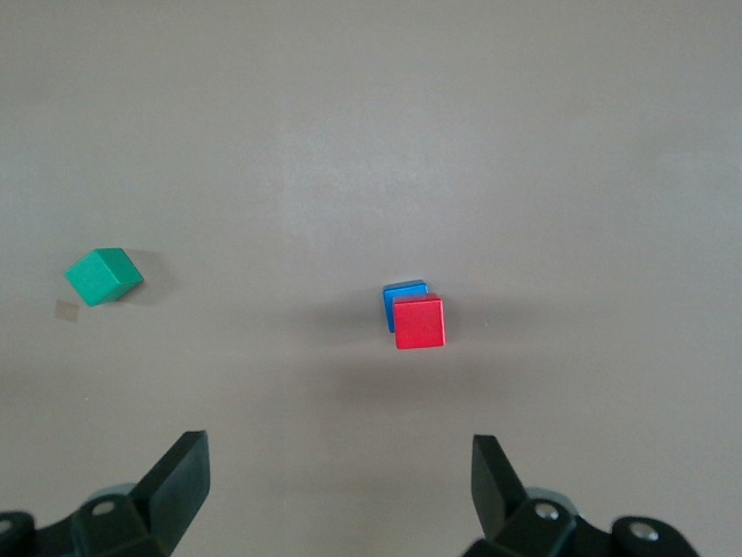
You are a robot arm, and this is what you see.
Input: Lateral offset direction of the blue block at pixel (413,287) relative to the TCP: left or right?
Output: right
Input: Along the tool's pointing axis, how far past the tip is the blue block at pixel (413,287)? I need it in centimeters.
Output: 34.5
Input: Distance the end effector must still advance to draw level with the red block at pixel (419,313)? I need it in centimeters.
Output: 28.5
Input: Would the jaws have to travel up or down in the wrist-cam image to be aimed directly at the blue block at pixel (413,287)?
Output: up
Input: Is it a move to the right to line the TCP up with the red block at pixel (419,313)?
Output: yep
